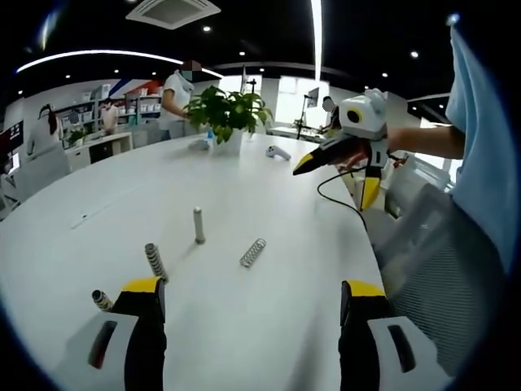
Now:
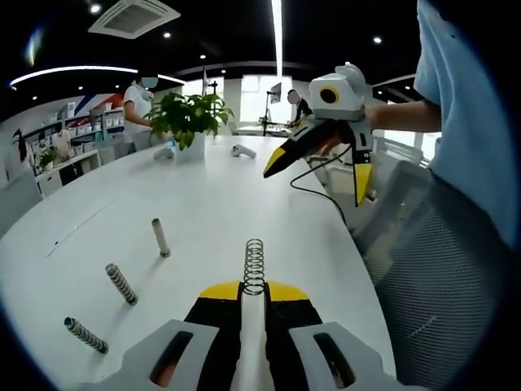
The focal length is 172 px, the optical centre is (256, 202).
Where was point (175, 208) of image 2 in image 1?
[211, 200]
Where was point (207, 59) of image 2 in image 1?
[247, 57]
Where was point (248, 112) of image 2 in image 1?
[284, 112]
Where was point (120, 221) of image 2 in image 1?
[154, 204]
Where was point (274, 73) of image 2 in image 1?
[312, 77]
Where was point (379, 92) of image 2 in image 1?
[414, 108]
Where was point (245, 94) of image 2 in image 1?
[282, 95]
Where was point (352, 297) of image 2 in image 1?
hidden
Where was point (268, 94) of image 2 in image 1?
[305, 97]
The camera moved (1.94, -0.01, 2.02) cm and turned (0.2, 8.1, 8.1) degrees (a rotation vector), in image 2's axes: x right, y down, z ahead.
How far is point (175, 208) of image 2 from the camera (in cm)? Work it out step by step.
Match in image 1: (211, 200)
Lens distortion: too large to triangulate
Estimated depth ≈ 33.8 cm
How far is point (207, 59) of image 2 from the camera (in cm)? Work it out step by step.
Match in image 1: (247, 57)
Lens distortion: too large to triangulate
Estimated depth ≈ 357.0 cm
